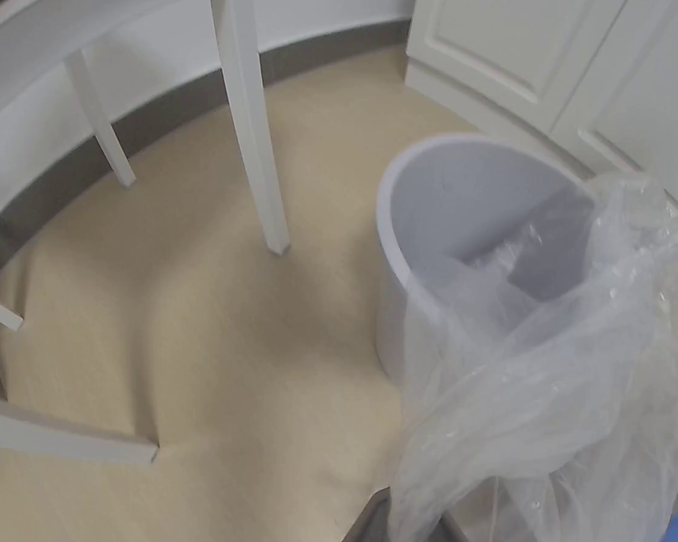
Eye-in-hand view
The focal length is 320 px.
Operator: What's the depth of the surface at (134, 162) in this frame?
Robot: 62.5 cm
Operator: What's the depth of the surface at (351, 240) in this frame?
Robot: 50.4 cm
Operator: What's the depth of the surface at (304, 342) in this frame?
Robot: 41.3 cm
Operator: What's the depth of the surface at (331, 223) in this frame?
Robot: 52.3 cm
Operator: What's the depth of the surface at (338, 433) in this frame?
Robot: 34.8 cm
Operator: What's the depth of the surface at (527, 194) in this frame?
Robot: 29.0 cm
